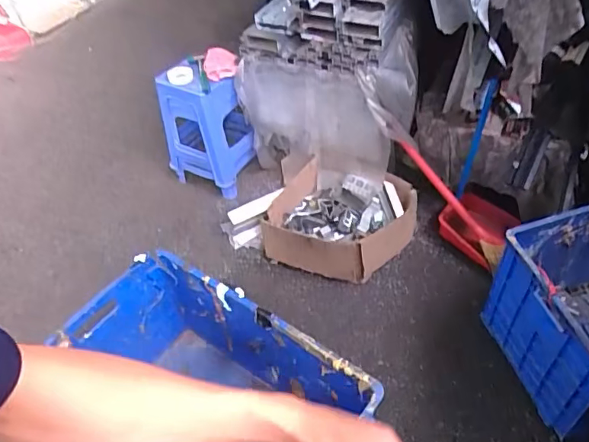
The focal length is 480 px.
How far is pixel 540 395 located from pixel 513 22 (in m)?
1.16

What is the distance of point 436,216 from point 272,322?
1.07m

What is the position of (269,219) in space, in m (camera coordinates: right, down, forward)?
(-0.101, -0.005, 2.011)

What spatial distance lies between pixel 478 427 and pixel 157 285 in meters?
1.09

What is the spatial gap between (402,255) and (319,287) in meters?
0.43

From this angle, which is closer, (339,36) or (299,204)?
(339,36)

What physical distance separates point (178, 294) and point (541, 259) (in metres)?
1.20

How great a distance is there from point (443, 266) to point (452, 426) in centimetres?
68.4

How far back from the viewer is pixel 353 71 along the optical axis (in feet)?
5.82

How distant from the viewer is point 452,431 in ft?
4.76

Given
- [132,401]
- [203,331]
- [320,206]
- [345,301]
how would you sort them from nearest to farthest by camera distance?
[132,401] → [203,331] → [345,301] → [320,206]

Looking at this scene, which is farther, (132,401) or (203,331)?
(203,331)

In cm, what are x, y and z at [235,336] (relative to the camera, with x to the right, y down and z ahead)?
(-19.1, 37.5, 159.7)

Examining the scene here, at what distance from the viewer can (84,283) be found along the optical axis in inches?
82.60

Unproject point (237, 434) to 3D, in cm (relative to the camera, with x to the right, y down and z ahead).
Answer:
(-4.9, 18.5, 42.5)

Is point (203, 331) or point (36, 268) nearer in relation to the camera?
point (203, 331)

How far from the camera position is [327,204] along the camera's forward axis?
6.771 ft

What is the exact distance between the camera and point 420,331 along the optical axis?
1723mm

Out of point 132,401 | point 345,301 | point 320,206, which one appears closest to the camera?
point 132,401

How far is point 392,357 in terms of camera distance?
1698mm

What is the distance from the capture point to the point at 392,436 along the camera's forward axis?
447 mm

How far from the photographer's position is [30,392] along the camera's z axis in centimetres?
39.5

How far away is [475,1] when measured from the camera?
140.6cm
